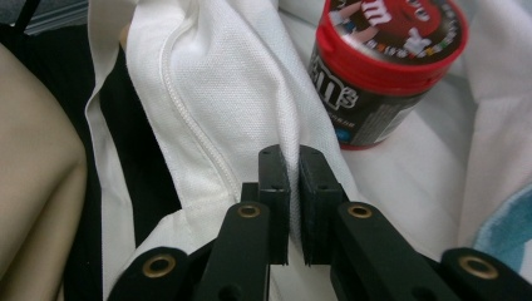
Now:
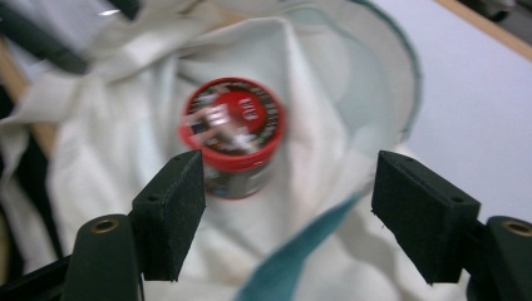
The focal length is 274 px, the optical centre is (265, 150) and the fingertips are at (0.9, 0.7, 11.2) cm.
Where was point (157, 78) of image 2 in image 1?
out of view
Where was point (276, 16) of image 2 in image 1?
out of view
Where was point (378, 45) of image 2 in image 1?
out of view
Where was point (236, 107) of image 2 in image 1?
[401, 4]
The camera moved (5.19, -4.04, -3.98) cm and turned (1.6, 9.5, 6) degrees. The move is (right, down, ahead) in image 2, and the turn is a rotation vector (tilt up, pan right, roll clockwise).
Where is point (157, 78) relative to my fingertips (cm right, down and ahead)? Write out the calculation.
Match in image 1: out of view, so can't triangulate
Estimated depth ≈ 22.5 cm
Right of the camera = (x − centre x) × depth ÷ focal length = (157 − 265) × 22.5 ÷ 274 = -8.9 cm
Down from the camera = (y − centre y) × depth ÷ focal length = (78 − 150) × 22.5 ÷ 274 = -5.9 cm
From the fingertips = (right, down, depth) − fingertips = (-8.9, -5.9, 22.5) − (0.9, 0.7, 11.2) = (-9.8, -6.6, 11.3) cm
Between the fingers? no
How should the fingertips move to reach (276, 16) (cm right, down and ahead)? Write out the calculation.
Match in image 1: out of view, so can't triangulate
Estimated depth ≈ 21.9 cm
Right of the camera = (x − centre x) × depth ÷ focal length = (276 − 265) × 21.9 ÷ 274 = 0.9 cm
Down from the camera = (y − centre y) × depth ÷ focal length = (16 − 150) × 21.9 ÷ 274 = -10.7 cm
From the fingertips = (right, down, depth) − fingertips = (0.9, -10.7, 21.9) − (0.9, 0.7, 11.2) = (0.0, -11.4, 10.7) cm
Between the fingers? no
